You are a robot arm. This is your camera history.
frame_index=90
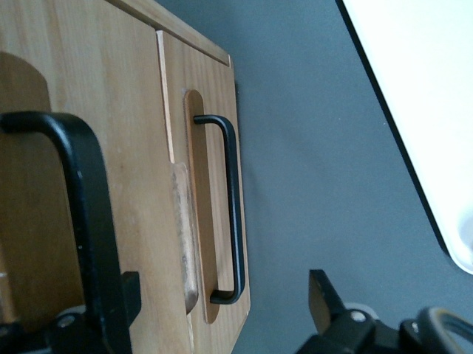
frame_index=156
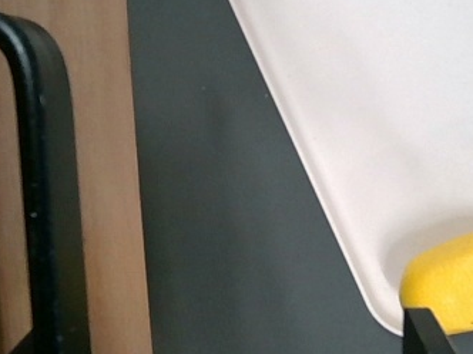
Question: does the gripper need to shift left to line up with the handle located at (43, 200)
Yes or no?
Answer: yes

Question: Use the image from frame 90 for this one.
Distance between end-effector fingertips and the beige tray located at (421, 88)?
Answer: about 28.2 cm

